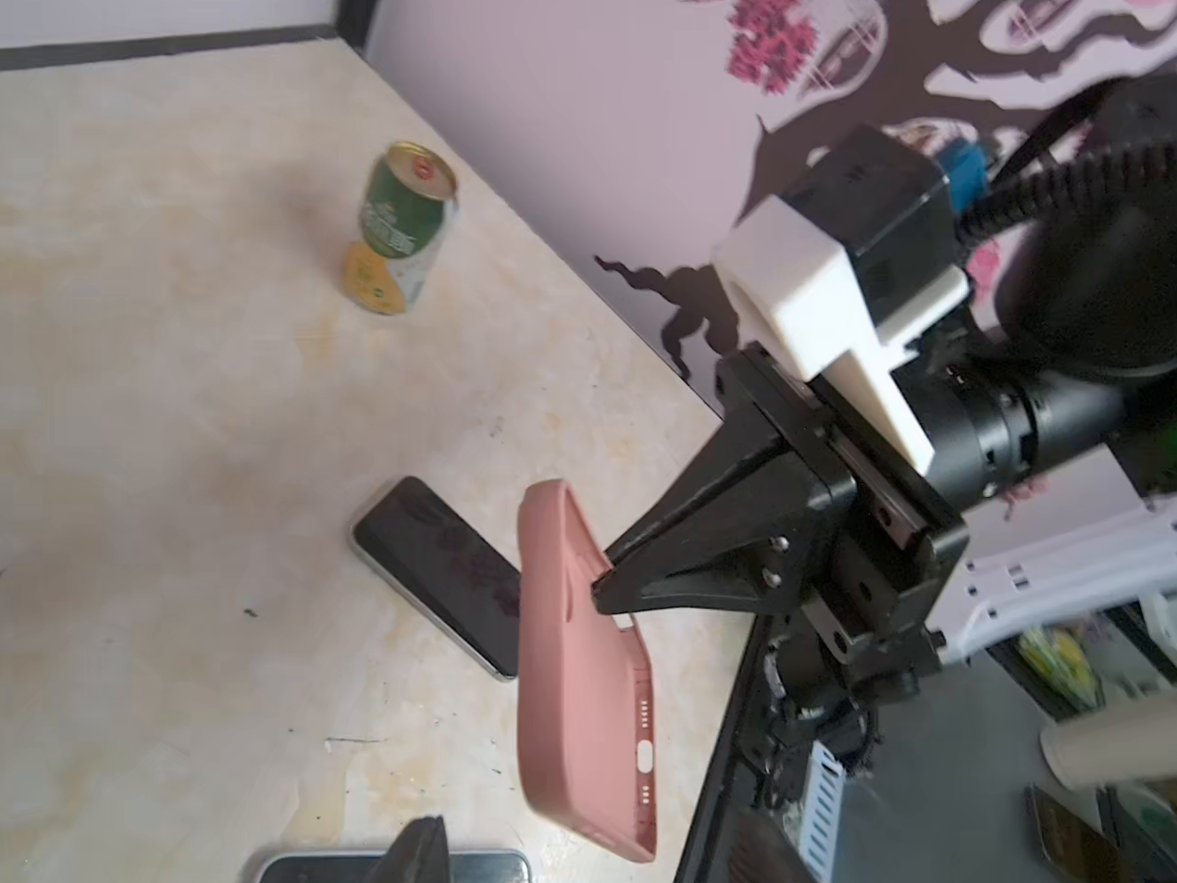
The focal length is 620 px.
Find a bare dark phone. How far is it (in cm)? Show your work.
Pixel: (418, 543)
Opposite edges: (424, 612), (488, 543)
Apparent size = sqrt((488 - 424)^2 + (612 - 543)^2) = 94 px
True size: about 6.8 cm
Distance from the camera = focal length * true size / apparent size = 620 * 6.8 / 94 = 44.9 cm
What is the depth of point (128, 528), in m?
0.348
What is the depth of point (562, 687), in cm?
13.9
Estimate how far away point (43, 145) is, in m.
0.434
